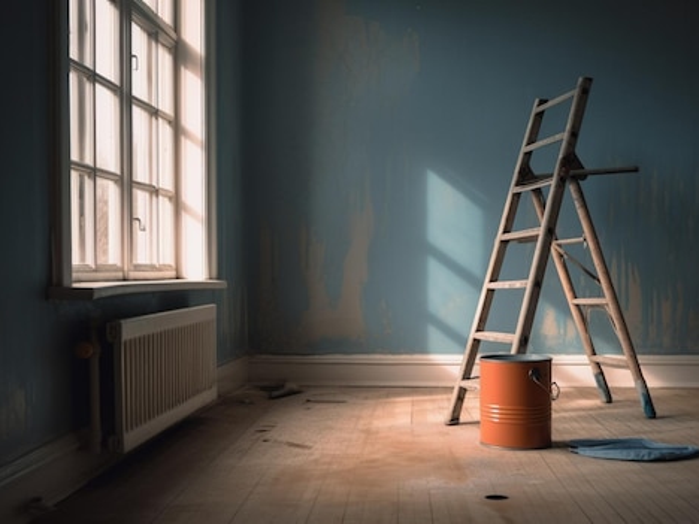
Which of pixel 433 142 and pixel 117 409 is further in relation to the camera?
pixel 433 142

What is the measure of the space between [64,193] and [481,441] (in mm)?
1974

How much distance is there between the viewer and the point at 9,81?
8.20 ft

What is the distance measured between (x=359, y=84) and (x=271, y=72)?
590 mm

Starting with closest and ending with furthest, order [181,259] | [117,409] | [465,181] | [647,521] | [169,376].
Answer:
[647,521] → [117,409] → [169,376] → [181,259] → [465,181]

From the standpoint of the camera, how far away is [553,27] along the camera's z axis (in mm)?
5346

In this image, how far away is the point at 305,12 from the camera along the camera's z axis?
5493 mm

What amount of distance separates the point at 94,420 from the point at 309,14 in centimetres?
338

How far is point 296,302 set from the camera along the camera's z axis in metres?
5.49

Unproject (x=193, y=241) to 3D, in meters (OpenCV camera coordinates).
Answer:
(-0.85, -0.11, 4.54)

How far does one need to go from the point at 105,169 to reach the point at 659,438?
2.65 metres

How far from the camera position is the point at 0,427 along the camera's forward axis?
244 cm

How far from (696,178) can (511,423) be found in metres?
2.67

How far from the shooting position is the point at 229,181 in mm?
5159

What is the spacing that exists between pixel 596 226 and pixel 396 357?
1.54 metres

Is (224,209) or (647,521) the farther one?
(224,209)

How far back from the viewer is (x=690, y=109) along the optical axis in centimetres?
528

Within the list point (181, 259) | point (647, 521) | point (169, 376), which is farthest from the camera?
point (181, 259)

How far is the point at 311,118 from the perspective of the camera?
5.48 m

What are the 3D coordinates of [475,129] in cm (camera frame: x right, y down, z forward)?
(82, -86, 537)

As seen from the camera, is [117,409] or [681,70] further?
[681,70]

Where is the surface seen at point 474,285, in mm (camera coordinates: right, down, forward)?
(803, 154, 5338)

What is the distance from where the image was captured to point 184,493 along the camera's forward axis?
284 centimetres
